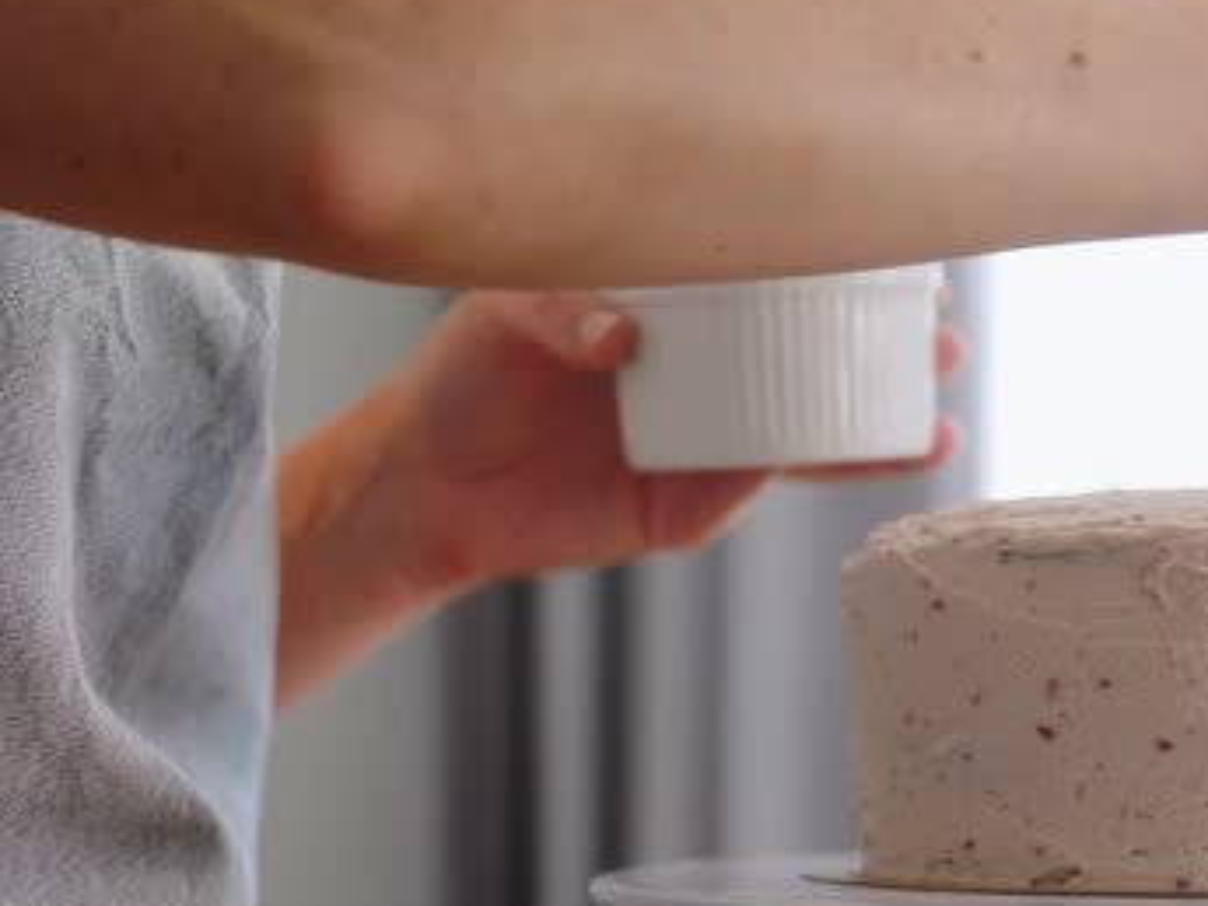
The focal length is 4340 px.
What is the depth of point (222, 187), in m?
0.676
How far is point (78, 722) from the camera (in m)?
0.907
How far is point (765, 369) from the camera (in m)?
1.038
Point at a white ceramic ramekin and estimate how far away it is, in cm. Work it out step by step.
Pixel: (782, 372)
Endpoints: (618, 390), (929, 355)
Span in the image = sqrt((929 - 618)**2 + (390 - 355)**2) = 313 px
Actual span ~ 7.5 cm
Depth = focal length * actual span / span in the image = 4340 * 7.5 / 313 = 104.0 cm
